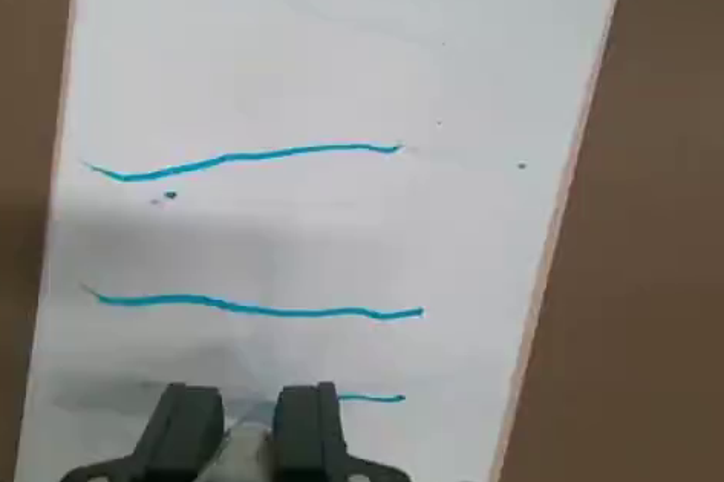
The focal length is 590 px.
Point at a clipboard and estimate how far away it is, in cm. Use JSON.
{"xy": [254, 37], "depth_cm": 22.9}
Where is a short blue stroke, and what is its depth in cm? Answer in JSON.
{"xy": [372, 397], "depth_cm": 27.0}
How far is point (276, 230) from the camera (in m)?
0.25
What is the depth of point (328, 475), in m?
0.11
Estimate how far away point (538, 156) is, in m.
0.26
